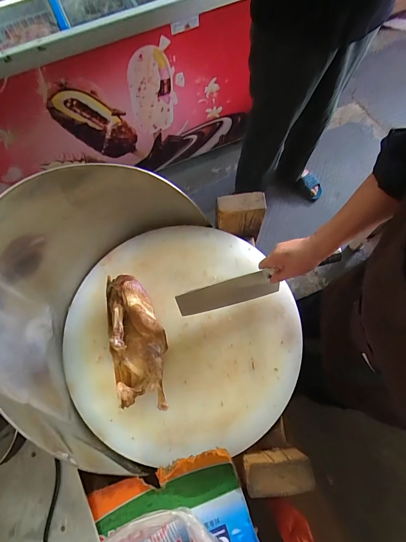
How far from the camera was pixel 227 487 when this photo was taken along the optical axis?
50.2 cm

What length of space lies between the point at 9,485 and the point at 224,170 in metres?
1.676

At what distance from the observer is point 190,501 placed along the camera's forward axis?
0.495 m

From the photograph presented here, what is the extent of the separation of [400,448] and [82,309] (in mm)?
1360

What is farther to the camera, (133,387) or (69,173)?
(133,387)

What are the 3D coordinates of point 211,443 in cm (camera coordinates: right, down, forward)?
(1.4, 30.8, 55.4)

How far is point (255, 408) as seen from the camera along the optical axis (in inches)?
22.65

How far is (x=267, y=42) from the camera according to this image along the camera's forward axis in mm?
903

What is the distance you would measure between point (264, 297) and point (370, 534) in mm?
1261

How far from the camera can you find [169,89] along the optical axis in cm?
129.7

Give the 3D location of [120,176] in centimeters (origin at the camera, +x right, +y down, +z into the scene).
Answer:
(-15.0, -17.2, 56.2)

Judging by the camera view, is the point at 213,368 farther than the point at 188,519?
Yes

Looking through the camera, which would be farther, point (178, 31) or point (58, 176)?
point (178, 31)

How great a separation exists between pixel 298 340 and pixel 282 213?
1205mm

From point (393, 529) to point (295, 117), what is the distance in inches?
63.59

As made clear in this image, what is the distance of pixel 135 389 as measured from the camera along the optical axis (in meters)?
0.553

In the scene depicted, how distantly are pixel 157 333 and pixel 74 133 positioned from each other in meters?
1.014

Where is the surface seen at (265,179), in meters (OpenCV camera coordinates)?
(0.300, -0.436, 1.476)

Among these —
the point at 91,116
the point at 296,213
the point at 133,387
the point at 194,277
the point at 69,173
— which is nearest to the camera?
the point at 69,173

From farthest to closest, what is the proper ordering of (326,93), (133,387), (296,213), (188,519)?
(296,213) > (326,93) > (133,387) > (188,519)

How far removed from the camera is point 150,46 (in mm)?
1083

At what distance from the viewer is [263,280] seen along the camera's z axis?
1.962ft

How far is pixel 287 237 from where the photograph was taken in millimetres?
1762
